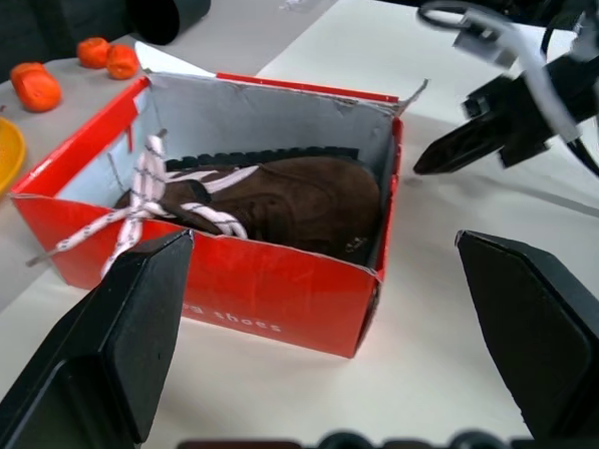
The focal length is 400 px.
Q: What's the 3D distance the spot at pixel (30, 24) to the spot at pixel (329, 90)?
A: 0.382 m
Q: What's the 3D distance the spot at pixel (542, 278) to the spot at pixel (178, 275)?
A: 0.076 m
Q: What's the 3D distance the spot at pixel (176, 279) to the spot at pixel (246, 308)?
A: 0.139 m
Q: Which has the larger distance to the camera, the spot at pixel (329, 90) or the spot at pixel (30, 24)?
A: The spot at pixel (30, 24)
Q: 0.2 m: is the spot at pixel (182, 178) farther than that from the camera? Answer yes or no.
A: Yes
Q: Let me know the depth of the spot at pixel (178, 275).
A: 0.092 m
